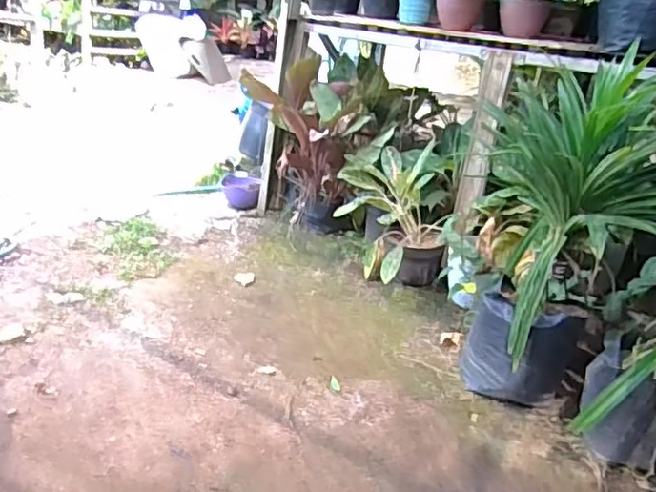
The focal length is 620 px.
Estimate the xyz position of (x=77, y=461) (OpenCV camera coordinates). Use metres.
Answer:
(-0.502, 0.431, 1.222)

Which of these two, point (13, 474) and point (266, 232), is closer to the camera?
point (13, 474)

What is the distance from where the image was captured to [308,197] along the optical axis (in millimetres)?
2391

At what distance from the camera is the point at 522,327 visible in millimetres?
1506

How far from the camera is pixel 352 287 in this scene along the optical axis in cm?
208.9

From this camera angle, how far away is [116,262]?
201.6cm

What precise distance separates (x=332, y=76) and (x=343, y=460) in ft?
6.113

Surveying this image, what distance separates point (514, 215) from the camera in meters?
1.953

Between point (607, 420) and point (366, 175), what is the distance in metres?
1.106

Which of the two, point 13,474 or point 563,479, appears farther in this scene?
point 563,479

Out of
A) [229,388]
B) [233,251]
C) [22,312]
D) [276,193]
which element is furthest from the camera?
[276,193]

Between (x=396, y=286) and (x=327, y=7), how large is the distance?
106.4cm

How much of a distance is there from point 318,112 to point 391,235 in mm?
538

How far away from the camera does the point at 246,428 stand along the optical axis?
1.392 m

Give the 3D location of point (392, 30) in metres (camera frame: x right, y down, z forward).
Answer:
(0.215, -0.723, 2.092)

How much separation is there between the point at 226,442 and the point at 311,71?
1446mm

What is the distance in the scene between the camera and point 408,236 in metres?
2.070

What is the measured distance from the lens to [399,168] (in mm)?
2105

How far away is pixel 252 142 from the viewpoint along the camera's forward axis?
2.766m

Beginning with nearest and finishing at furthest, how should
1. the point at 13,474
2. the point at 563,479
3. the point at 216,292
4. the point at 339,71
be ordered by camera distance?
the point at 13,474 < the point at 563,479 < the point at 216,292 < the point at 339,71

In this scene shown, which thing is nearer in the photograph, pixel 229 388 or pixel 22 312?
pixel 229 388

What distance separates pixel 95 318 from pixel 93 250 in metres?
0.434

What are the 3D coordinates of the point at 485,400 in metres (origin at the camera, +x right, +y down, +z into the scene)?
(0.387, 0.381, 1.549)
